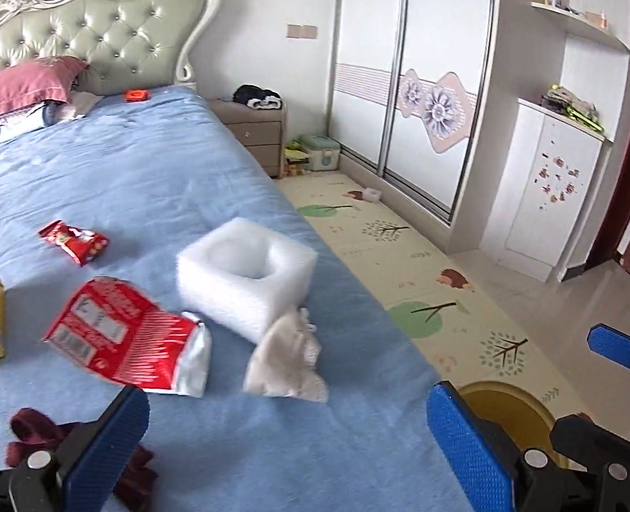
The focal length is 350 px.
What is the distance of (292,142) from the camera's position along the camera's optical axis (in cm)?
216.9

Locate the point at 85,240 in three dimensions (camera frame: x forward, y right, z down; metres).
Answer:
(0.319, -0.250, -0.024)

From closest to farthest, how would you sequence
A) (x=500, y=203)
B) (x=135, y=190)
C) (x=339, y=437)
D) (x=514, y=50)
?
(x=339, y=437)
(x=135, y=190)
(x=514, y=50)
(x=500, y=203)

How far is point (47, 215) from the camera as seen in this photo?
1.316 feet

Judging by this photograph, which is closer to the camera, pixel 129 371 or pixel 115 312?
pixel 129 371

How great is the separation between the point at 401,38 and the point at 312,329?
1700mm

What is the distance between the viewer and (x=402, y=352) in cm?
26.3

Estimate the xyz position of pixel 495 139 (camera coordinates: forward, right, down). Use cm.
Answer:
(121.0, 73.6, -48.7)

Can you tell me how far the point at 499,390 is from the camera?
1.744 feet

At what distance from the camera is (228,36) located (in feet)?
5.519

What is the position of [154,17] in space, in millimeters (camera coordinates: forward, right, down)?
(1350, -794, -1289)

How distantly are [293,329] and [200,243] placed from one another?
0.103m

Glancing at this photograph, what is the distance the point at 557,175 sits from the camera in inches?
44.52

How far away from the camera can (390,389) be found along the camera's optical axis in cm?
22.7

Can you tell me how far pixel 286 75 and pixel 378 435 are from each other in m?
2.180

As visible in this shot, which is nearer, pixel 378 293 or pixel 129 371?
pixel 129 371

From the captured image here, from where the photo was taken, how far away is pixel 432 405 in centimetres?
10.6

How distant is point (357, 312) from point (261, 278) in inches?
3.70

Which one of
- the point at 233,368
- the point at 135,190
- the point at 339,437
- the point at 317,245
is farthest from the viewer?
the point at 135,190

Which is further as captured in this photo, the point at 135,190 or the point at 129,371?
the point at 135,190

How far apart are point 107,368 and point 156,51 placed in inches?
72.78

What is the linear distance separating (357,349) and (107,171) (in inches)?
21.97

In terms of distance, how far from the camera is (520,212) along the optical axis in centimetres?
129.0
